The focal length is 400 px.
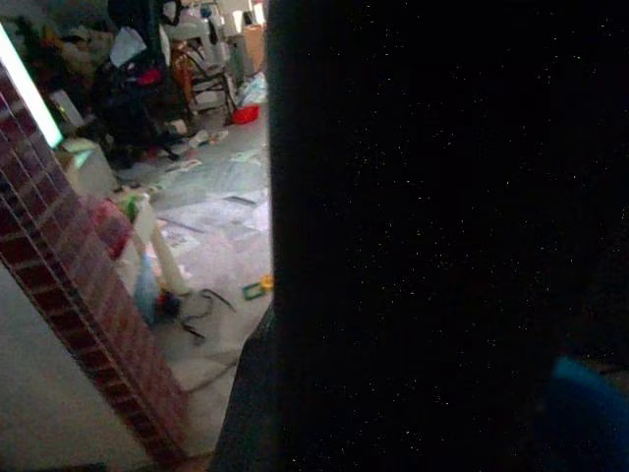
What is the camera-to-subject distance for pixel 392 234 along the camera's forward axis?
6.3cm

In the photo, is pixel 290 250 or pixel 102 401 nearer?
pixel 290 250

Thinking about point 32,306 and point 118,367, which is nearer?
point 32,306

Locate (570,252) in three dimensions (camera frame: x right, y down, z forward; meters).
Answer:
(0.040, 0.003, 0.062)

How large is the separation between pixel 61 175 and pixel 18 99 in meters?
0.132

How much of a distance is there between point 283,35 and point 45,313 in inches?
29.67

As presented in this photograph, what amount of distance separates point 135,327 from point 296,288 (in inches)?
35.10

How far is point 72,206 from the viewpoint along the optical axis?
2.347 feet

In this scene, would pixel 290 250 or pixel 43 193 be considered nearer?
pixel 290 250

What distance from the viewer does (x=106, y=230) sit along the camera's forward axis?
96.7cm

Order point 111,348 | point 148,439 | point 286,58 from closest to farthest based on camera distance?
point 286,58
point 111,348
point 148,439

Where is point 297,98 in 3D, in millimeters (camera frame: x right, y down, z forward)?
(-3, -20, 60)

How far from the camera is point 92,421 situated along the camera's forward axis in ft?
2.696

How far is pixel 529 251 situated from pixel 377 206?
25 millimetres

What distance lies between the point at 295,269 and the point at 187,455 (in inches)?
41.81

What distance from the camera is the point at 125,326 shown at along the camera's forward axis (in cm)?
80.5

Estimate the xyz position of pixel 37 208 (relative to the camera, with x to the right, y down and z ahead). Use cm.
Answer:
(-42.0, -3.4, 60.8)

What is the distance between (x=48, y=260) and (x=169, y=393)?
0.481m

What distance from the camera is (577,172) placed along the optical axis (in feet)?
0.198

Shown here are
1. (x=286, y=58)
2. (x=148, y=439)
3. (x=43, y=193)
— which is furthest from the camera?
(x=148, y=439)

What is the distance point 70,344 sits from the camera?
697 millimetres

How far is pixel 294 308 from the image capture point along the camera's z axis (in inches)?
2.56

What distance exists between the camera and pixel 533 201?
61 millimetres
